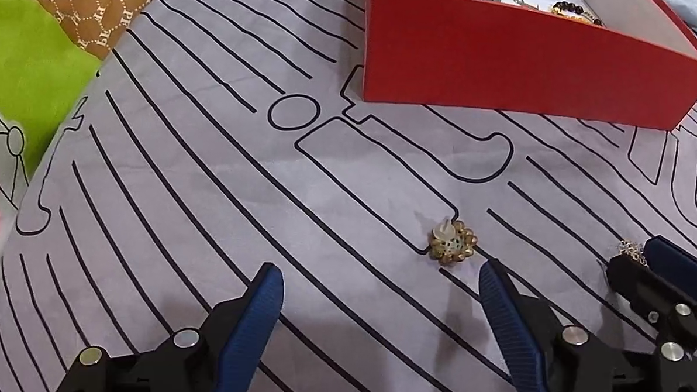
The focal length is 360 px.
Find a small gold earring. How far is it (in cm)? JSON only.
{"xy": [451, 246], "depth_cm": 14.2}
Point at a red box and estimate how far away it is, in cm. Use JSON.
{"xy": [525, 70], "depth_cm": 16.3}
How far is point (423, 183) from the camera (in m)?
0.159
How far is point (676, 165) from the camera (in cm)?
18.5
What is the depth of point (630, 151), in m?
0.184
